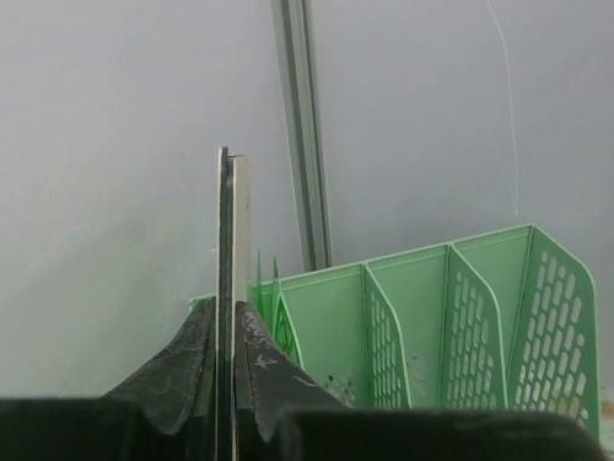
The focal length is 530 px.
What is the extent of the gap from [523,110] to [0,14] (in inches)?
18.23

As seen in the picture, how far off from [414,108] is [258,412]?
54.9 cm

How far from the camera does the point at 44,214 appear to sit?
1.089ft

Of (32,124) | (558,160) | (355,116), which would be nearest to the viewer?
(32,124)

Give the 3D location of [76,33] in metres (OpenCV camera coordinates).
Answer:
(-0.154, -0.132, 0.337)

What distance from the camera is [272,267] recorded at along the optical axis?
0.63m

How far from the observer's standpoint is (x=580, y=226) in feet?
1.93

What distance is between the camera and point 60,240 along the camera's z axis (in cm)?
34.7

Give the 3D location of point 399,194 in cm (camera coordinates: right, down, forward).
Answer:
(10.7, -4.2, 65.0)

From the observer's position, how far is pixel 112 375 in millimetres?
411

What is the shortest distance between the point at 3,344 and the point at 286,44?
1.369 ft

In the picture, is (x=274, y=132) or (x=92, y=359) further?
(x=274, y=132)

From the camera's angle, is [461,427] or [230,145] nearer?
[461,427]

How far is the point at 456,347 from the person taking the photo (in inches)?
20.96

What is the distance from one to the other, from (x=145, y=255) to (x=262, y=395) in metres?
0.37

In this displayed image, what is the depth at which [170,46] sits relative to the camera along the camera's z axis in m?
0.42

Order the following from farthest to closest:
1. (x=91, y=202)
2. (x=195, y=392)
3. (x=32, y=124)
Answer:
(x=91, y=202), (x=32, y=124), (x=195, y=392)

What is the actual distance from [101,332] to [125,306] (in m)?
0.03

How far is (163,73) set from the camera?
1.381 feet

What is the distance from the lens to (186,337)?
109 millimetres

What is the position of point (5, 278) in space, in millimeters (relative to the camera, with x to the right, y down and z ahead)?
(-191, 30, 311)

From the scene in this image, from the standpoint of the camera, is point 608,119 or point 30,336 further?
point 608,119

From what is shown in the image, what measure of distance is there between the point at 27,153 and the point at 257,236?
1.011ft
